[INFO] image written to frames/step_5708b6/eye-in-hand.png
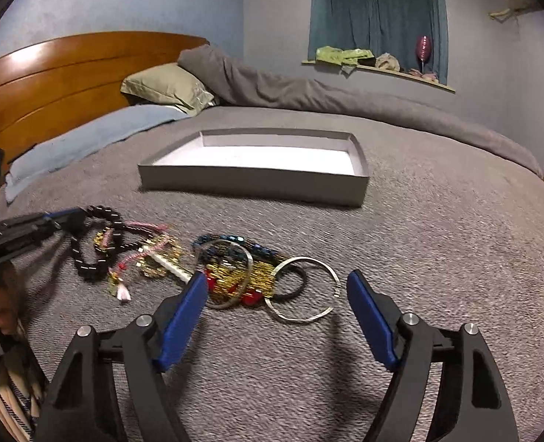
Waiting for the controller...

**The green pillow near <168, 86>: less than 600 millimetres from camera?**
Nope

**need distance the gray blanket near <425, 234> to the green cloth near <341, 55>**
2286 millimetres

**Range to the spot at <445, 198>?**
236 millimetres

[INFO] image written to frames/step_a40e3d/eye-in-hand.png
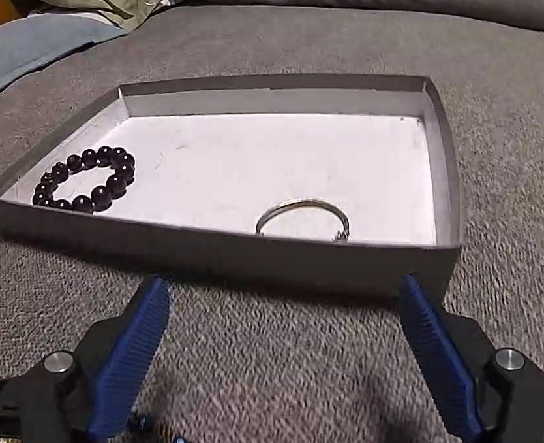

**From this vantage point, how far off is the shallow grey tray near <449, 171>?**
200 millimetres

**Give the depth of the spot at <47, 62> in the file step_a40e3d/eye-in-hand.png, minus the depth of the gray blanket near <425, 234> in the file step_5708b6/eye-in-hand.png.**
449 millimetres

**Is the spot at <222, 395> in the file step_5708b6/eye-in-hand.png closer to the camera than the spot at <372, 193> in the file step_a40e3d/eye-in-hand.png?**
Yep

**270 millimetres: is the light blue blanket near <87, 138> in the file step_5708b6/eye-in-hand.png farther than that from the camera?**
Yep

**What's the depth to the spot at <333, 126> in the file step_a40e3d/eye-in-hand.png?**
309 millimetres

